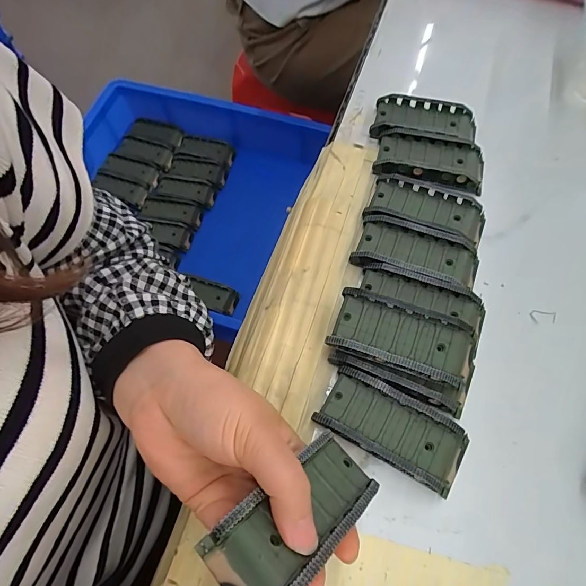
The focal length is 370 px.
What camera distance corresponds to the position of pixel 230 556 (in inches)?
5.65

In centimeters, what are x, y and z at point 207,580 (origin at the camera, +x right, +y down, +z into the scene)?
(-5.1, 17.3, 20.0)

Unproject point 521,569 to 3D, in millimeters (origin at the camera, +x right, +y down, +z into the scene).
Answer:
(139, 169, 203)

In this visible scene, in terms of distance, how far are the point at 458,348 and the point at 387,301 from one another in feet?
0.186

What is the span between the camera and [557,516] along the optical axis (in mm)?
217

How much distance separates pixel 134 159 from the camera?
67.4cm

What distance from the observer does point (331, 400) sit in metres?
0.243

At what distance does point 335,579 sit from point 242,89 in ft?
3.303

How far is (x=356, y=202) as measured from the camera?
1.104 feet

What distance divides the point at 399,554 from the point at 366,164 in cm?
31.8

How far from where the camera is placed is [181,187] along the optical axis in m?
0.648

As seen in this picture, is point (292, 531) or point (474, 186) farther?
point (474, 186)

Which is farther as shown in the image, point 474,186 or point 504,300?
point 474,186

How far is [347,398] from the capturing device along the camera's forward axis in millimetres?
244

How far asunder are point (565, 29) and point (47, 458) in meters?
0.644

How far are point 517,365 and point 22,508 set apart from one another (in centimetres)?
31.4

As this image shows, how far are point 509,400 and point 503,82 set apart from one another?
0.457m

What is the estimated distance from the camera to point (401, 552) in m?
0.207

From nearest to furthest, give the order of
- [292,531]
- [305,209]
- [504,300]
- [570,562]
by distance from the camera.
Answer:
[292,531] → [570,562] → [504,300] → [305,209]

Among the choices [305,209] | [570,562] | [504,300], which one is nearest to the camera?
[570,562]

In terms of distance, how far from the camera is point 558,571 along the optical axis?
20.2 cm

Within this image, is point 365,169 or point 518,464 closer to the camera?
point 518,464

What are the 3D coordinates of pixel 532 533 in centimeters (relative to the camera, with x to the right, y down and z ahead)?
(15.1, 15.2, 21.3)
